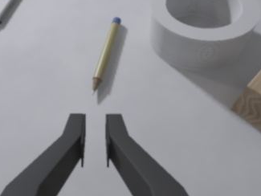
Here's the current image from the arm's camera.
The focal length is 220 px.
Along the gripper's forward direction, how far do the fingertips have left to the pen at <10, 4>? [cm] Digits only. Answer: 23.4
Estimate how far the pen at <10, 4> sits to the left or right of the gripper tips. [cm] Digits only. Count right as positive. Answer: -13.4
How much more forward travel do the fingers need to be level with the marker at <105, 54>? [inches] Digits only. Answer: 4.8
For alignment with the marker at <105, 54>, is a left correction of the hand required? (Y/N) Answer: N
